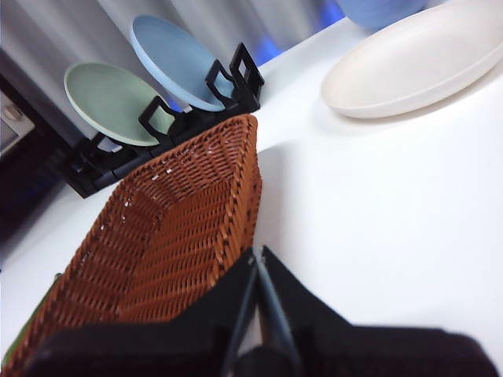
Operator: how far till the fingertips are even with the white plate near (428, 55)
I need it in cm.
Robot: 30.1cm
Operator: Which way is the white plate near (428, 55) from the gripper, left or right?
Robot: right
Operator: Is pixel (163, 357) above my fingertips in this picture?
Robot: no
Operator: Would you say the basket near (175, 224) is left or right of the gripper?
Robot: left
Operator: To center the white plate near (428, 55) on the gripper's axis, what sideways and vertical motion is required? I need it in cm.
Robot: right by 18.8cm; up by 6.6cm
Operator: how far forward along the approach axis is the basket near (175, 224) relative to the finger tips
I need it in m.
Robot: 0.234m
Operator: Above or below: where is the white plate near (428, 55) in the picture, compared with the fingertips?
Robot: above
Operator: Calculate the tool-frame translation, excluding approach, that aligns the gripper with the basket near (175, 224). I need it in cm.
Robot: left by 9.0cm; down by 10.7cm
